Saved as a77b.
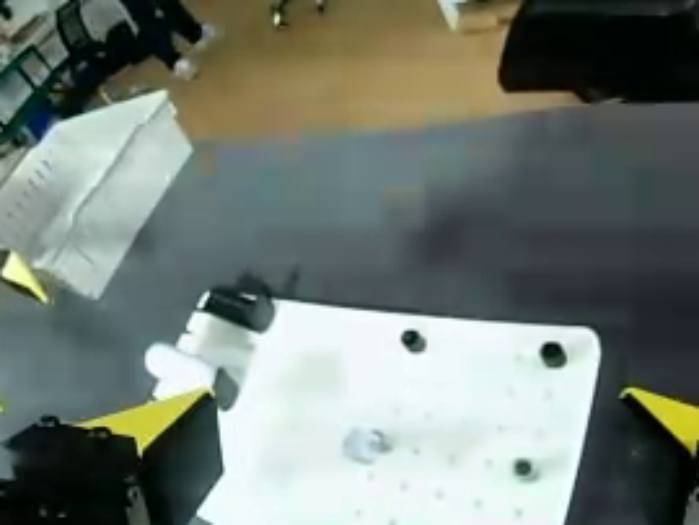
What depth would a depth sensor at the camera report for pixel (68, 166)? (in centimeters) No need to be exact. Seen from the camera, pixel (68, 166) lies at a depth of 78 cm.
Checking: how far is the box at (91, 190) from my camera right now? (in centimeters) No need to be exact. From the viewpoint of this photo, the box at (91, 190) is 51 cm away.
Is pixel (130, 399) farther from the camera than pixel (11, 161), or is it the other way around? Checking pixel (130, 399) against pixel (11, 161), the farther from the camera turns out to be pixel (11, 161).
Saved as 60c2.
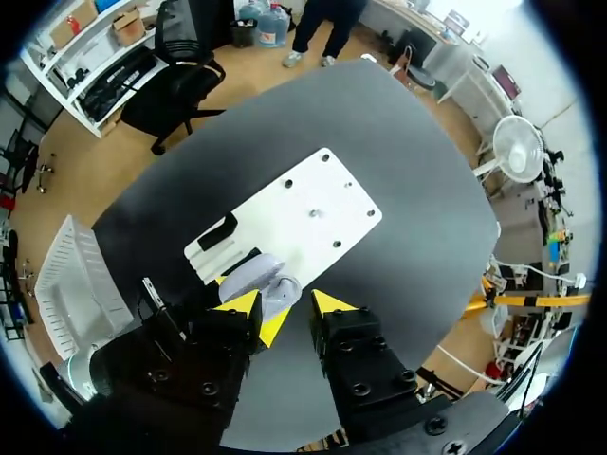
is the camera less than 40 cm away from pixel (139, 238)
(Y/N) Y.
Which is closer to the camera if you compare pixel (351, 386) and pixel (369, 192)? Of pixel (351, 386) and pixel (369, 192), the camera is closer to pixel (351, 386).
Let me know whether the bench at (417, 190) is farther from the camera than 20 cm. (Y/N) Y.
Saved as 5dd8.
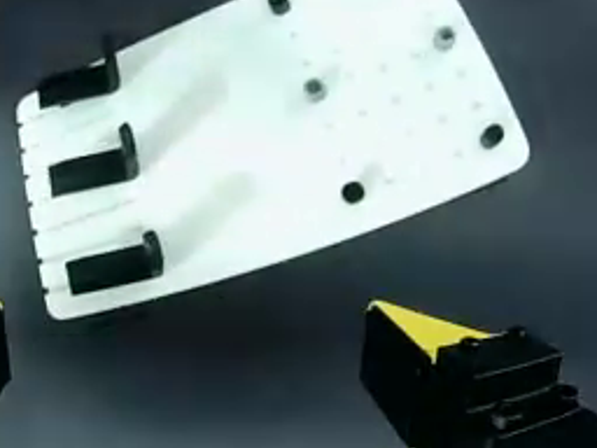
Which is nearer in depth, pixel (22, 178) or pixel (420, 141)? Of pixel (22, 178) and pixel (420, 141), the camera is closer to pixel (420, 141).
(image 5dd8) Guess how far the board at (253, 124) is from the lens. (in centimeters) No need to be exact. Looking through the camera, the board at (253, 124) is about 27 cm away.
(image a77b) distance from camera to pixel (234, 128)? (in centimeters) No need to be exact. The camera sees pixel (234, 128) at a depth of 235 cm.
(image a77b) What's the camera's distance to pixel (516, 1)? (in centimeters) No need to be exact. The picture puts pixel (516, 1) at a depth of 188 cm.
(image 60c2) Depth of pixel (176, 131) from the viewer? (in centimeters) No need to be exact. Pixel (176, 131) is at a depth of 112 cm.
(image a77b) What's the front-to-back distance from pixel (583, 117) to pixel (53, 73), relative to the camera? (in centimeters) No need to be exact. The distance from the camera to pixel (53, 73) minus the distance to pixel (583, 117) comes out to 261 cm.
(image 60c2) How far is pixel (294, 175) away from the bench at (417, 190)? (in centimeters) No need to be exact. The distance of pixel (294, 175) from the bench at (417, 190) is about 25 cm.
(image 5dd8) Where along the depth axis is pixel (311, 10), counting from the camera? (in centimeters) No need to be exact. Looking through the camera, pixel (311, 10) is about 27 cm away.
